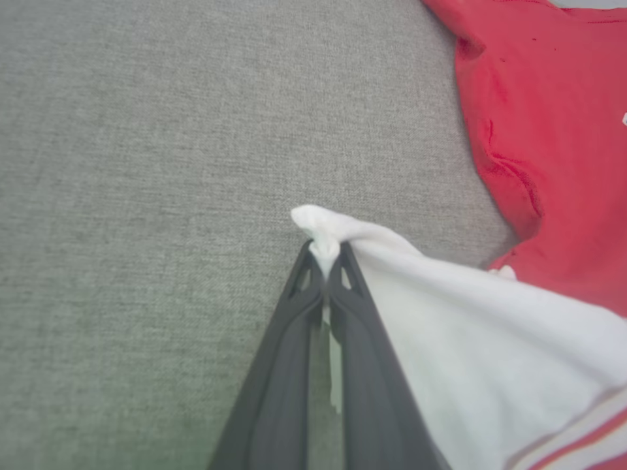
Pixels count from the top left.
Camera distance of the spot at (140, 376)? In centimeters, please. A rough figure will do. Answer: 10
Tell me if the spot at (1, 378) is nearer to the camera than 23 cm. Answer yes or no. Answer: yes
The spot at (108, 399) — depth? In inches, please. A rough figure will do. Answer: 4
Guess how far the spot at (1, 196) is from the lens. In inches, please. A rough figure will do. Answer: 5
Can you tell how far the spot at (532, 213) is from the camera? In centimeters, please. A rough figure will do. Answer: 14
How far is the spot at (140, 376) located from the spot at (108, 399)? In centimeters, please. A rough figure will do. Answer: 1
